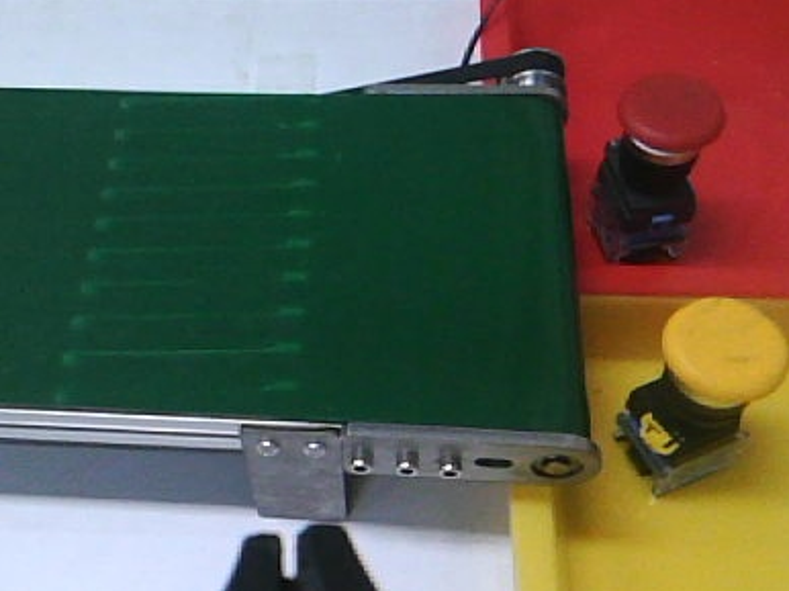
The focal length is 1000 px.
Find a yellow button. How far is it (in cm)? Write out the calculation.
Location: (726, 352)
Opposite edges: (680, 308), (765, 394)
Apparent size = √((765 − 680)² + (394 − 308)²) = 121 px
Physical size ≈ 3.6 cm
Distance from the camera = focal length × physical size ÷ apparent size = 1000 × 3.6 ÷ 121 = 29.8 cm
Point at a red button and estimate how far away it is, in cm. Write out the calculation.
Location: (671, 113)
Opposite edges: (620, 113), (724, 113)
Apparent size = 724 − 620 = 104 px
Physical size ≈ 3.7 cm
Distance from the camera = focal length × physical size ÷ apparent size = 1000 × 3.7 ÷ 104 = 35.6 cm
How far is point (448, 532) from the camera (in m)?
0.37
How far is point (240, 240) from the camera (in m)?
0.37
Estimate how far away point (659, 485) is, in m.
0.36
